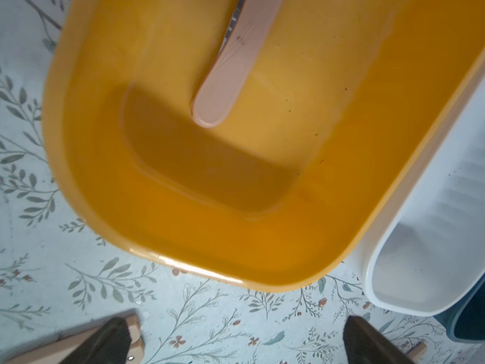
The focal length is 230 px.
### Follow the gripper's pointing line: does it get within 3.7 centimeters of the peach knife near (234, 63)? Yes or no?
no

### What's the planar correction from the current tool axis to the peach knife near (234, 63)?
Move 0.4 centimeters to the left and 9.2 centimeters up.

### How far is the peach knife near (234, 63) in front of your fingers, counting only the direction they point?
The peach knife near (234, 63) is 8.8 centimeters ahead.

